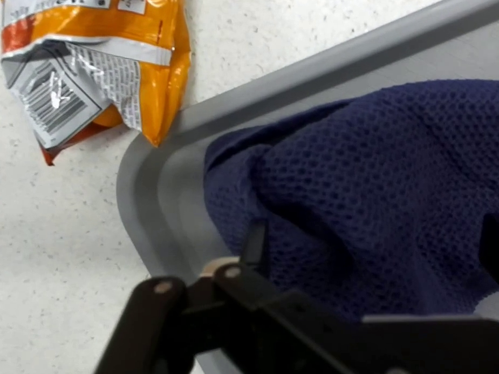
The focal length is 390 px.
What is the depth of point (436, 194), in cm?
22.0
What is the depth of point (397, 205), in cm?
17.5
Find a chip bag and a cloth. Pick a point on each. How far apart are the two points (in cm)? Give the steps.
Chip bag: pixel (109, 56), depth ≈ 19.6 cm
Cloth: pixel (395, 160), depth ≈ 17.8 cm
Offset in the image plane ≈ 14.8 cm
Depth offset = 19.6 - 17.8 = 1.8 cm
Straight-line distance = √(offset in the image plane² + depth offset²) = √(14.8² + 1.8²) = 14.9 cm
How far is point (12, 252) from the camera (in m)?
0.286
